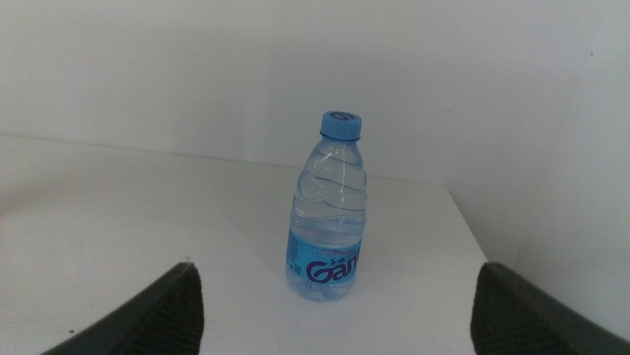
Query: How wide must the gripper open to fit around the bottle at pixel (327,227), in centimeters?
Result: 6.2
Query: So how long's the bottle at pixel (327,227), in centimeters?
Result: 16.2
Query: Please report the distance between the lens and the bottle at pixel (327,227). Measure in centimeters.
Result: 35.8
